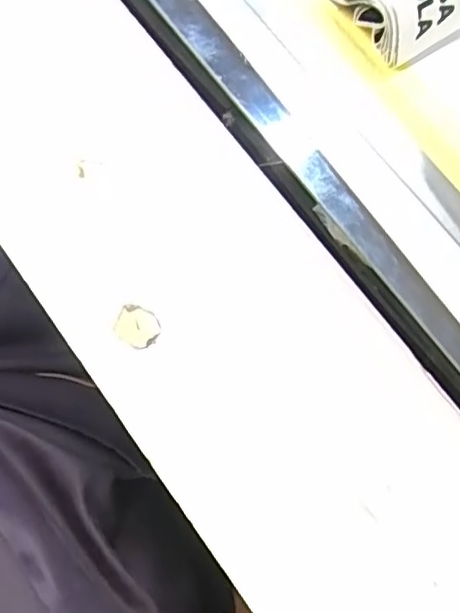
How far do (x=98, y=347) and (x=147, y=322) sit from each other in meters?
0.02

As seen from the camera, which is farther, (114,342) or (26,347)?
(26,347)

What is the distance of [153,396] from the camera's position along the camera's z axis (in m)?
0.24

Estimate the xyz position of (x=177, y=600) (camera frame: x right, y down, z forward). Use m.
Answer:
(-0.025, 0.139, 0.273)

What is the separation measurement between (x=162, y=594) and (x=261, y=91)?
0.23 meters

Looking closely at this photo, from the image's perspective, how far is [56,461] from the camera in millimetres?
257

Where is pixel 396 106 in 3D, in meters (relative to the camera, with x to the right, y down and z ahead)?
(0.072, -0.086, 0.259)

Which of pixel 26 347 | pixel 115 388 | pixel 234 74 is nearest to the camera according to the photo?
pixel 115 388

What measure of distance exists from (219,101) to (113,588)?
222mm

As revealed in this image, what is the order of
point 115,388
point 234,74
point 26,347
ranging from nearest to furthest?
point 115,388 → point 234,74 → point 26,347

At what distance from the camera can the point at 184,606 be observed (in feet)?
0.89

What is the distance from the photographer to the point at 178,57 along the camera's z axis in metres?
0.28

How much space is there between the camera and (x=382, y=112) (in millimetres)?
258

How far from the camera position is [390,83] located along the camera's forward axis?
0.26 m

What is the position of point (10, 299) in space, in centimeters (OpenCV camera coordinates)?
(-13.0, -0.4, 34.7)

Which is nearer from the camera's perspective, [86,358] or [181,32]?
[86,358]

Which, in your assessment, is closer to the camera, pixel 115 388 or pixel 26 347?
pixel 115 388

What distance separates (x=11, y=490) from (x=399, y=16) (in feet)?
0.83

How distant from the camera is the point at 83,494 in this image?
0.25 metres

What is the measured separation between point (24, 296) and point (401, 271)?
0.22m

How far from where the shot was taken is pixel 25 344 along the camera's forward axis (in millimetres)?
353

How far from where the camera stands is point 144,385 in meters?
0.24
